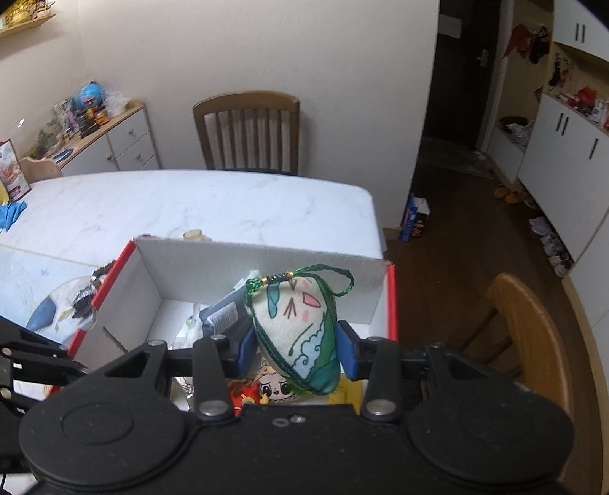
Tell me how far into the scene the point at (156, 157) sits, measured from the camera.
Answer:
roughly 103.9 cm
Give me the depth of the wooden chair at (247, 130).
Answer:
roughly 95.6 cm
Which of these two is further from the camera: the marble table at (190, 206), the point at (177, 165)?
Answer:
the point at (177, 165)
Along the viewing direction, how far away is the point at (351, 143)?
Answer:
roughly 100.4 cm
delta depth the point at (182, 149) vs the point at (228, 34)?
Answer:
roughly 32.9 cm
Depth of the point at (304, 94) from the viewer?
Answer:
roughly 86.2 cm
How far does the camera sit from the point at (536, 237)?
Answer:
roughly 151.9 cm
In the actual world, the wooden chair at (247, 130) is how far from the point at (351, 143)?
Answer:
roughly 39.4 cm
